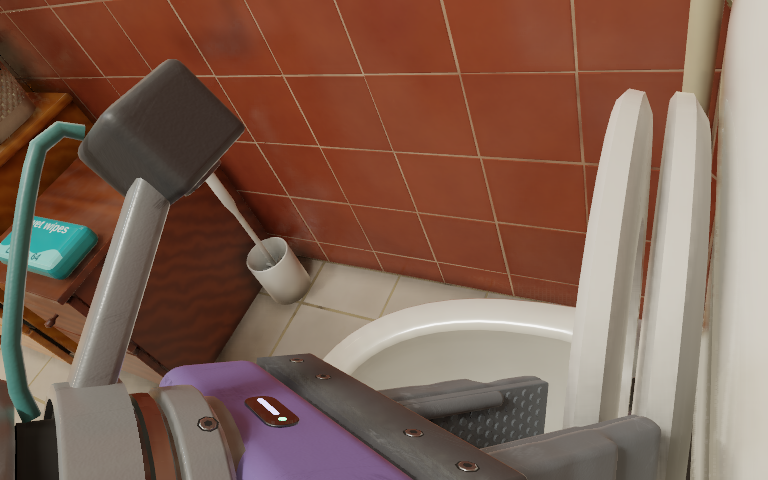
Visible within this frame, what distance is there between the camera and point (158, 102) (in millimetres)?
114

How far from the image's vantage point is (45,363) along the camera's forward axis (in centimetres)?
142.4

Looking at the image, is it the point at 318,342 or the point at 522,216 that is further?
the point at 318,342

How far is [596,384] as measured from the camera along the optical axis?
0.198 m

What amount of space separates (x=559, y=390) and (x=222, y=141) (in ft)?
2.103

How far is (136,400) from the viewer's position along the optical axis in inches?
4.44

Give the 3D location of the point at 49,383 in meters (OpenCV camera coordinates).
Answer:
(-0.821, 0.352, 1.372)

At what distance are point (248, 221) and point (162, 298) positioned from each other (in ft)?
0.892

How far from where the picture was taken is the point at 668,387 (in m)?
0.189

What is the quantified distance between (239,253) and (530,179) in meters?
0.710

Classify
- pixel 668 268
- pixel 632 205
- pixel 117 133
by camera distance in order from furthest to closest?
pixel 632 205 > pixel 668 268 > pixel 117 133

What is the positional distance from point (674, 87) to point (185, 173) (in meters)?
0.660

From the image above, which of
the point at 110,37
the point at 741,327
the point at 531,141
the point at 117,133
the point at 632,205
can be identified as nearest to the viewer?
the point at 117,133

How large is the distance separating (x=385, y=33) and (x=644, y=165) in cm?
54.6

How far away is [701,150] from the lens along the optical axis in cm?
22.9

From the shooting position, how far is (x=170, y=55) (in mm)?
972

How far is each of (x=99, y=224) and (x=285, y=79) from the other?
1.465 feet

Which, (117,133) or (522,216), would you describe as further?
(522,216)

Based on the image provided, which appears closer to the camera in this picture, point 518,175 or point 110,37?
point 518,175

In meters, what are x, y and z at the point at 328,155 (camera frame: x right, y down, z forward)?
(-0.100, -0.153, 1.010)

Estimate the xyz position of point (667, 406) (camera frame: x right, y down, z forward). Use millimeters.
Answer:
(96, 56, 189)

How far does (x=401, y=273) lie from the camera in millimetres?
1243

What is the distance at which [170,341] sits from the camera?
1.138 metres
